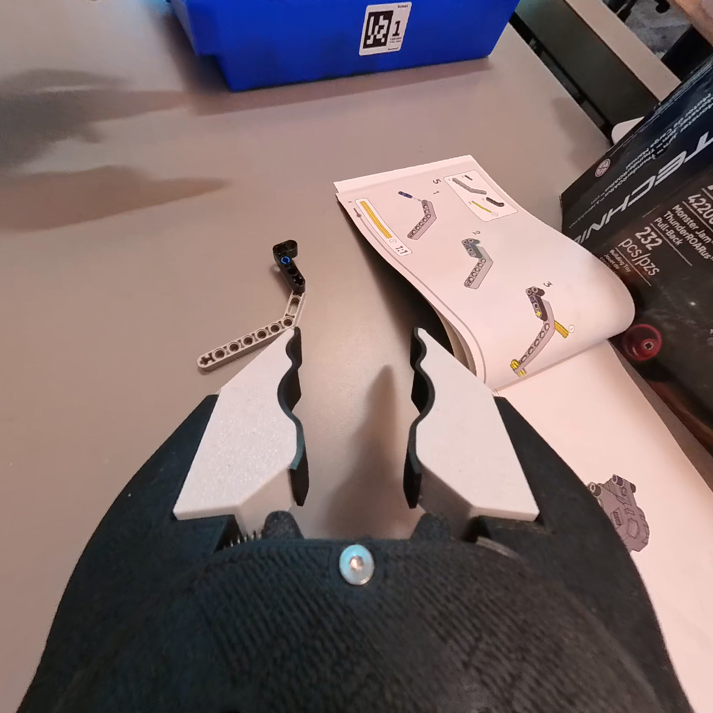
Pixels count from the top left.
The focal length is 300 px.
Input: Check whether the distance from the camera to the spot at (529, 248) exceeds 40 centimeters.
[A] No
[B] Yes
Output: A
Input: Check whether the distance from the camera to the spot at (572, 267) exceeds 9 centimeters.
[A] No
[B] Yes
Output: B
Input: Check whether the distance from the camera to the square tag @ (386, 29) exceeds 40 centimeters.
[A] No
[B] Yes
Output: A
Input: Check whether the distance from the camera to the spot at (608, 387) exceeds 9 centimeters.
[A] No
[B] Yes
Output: B
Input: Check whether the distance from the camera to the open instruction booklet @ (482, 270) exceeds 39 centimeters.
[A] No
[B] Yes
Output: A
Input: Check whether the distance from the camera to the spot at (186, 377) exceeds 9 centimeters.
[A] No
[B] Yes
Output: B
